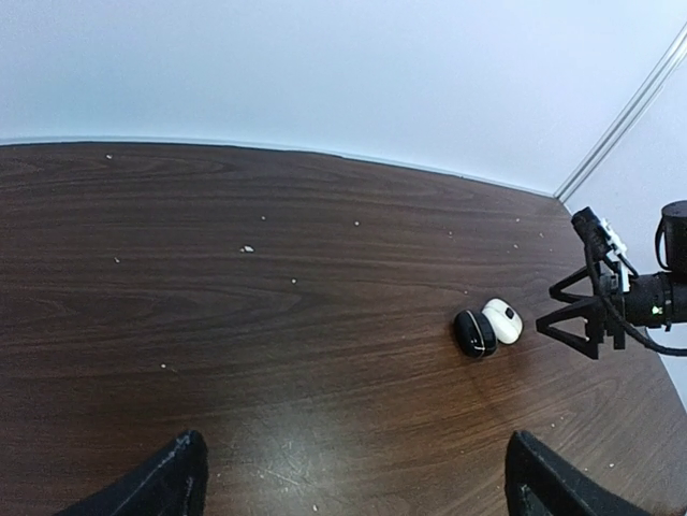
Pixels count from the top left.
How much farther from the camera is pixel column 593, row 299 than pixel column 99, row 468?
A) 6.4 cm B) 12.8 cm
B) 12.8 cm
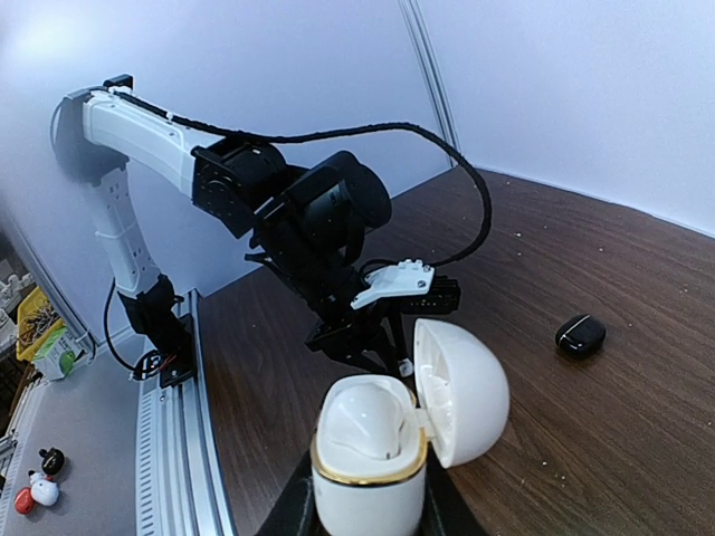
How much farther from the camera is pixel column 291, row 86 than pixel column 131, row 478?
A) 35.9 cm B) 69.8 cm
A) 35.9 cm
